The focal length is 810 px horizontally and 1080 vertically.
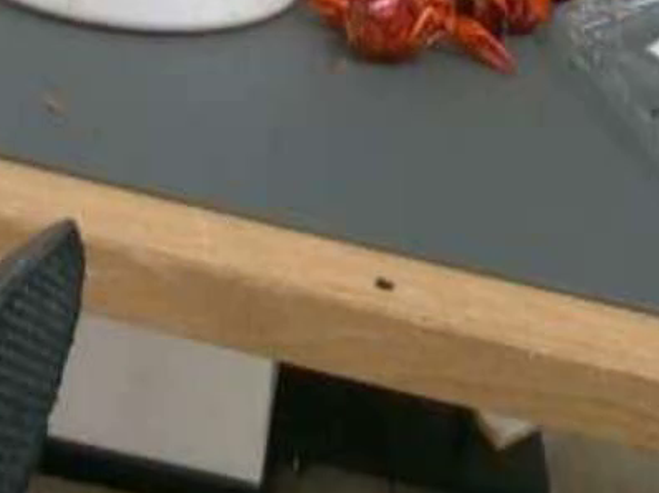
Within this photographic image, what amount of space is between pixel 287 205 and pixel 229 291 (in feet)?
0.122

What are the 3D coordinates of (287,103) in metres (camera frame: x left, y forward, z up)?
(0.017, 0.333, 0.045)

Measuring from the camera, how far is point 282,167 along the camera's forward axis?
11.62 inches

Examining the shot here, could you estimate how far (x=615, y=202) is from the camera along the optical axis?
31.5 centimetres

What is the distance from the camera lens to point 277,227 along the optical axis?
0.268 m

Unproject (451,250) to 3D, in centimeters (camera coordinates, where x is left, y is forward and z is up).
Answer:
(-4.1, 27.2, -0.1)

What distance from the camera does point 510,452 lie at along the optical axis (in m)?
1.334

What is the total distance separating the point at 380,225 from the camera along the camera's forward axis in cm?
27.7

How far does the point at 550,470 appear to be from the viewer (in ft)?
4.675

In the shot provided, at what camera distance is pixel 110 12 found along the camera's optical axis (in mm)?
351

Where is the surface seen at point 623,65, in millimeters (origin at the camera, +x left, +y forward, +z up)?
(-149, 397, 69)

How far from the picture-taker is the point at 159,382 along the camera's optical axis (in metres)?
1.171

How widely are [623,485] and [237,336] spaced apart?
1.325 meters

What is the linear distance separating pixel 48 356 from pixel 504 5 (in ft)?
1.156

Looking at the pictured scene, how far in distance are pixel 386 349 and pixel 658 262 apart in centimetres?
10.8

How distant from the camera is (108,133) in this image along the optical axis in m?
0.294

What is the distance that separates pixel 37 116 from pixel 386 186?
0.424 feet

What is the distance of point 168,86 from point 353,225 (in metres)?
0.100
